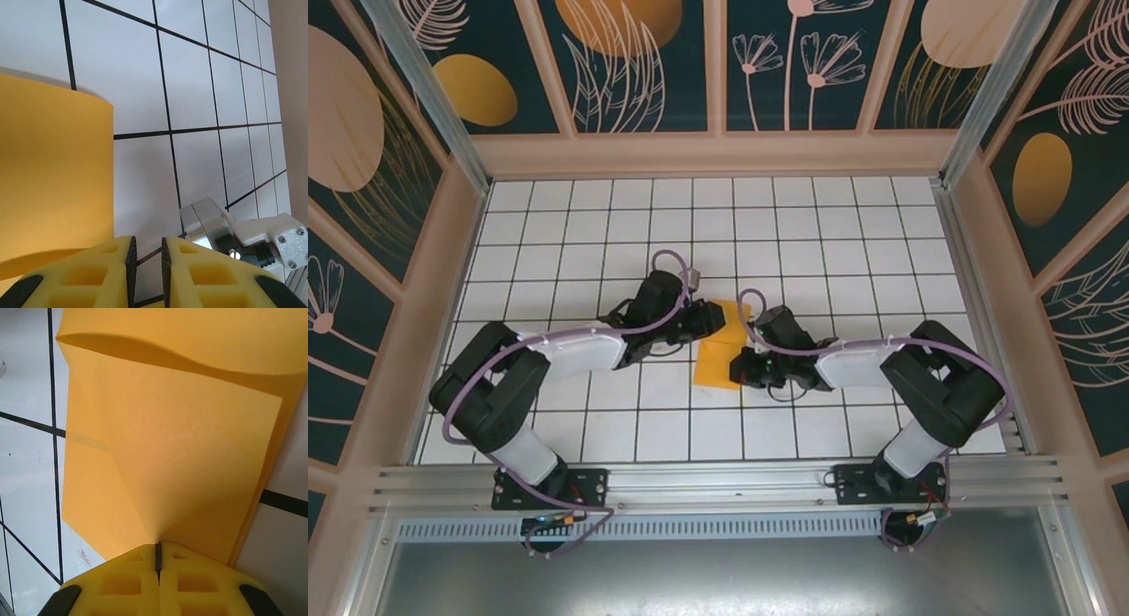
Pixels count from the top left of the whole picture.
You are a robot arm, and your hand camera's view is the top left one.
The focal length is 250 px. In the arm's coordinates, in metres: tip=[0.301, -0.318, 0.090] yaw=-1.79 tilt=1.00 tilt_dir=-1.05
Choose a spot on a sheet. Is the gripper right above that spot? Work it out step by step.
Sheet: pixel (32, 186)
Going straight down, the gripper lands at: (44, 227)
Error right in the image ~ -0.009 m
Error up in the image ~ 0.024 m
Image right, in the arm's axes = (cos(yaw), sin(yaw)) = (cos(-1.79), sin(-1.79)) = (-0.217, -0.976)
Image up, in the arm's axes = (-sin(yaw), cos(yaw)) = (0.976, -0.217)
Move = error right * image right + error up * image up = -0.009 * (-0.217, -0.976) + 0.024 * (0.976, -0.217) = (0.025, 0.004) m
Goal = tip + move = (0.301, -0.318) + (0.025, 0.004) = (0.326, -0.314) m
Distance to move = sqrt(0.025**2 + 0.004**2) = 0.025 m
Lined up (within 0.02 m)? 0.025 >= 0.02, so no
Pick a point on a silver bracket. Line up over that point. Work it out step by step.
Silver bracket: pixel (249, 234)
Going straight down, the gripper lands at: (44, 227)
Error right in the image ~ 0.058 m
Error up in the image ~ -0.001 m
Image right, in the arm's axes = (cos(yaw), sin(yaw)) = (cos(-1.79), sin(-1.79)) = (-0.217, -0.976)
Image up, in the arm's axes = (-sin(yaw), cos(yaw)) = (0.976, -0.217)
Move = error right * image right + error up * image up = 0.058 * (-0.217, -0.976) + (-0.001) * (0.976, -0.217) = (-0.014, -0.056) m
Goal = tip + move = (0.301, -0.318) + (-0.014, -0.056) = (0.287, -0.374) m
Distance to move = sqrt((-0.014)**2 + (-0.056)**2) = 0.058 m
Lined up before the move (within 0.02 m)? 0.058 >= 0.02, so no
